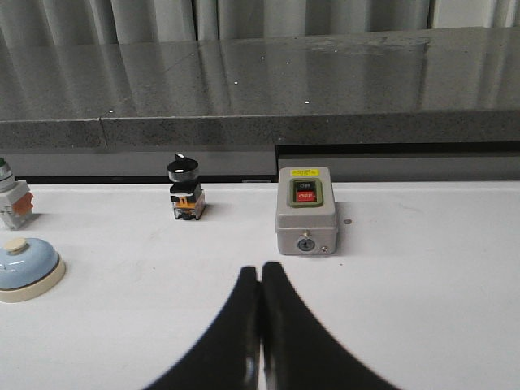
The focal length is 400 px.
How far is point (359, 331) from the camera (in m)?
0.312
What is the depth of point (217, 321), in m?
0.082
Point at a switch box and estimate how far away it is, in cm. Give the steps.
Pixel: (307, 210)
Endpoints: (276, 210), (337, 210)
Apparent size = 337 - 276 = 61 px
True size ~ 5.7 cm
Depth = focal length * true size / apparent size = 400 * 5.7 / 61 = 37.4 cm
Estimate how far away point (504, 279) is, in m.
0.350
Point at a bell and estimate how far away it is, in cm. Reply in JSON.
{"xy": [28, 268], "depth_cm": 36.5}
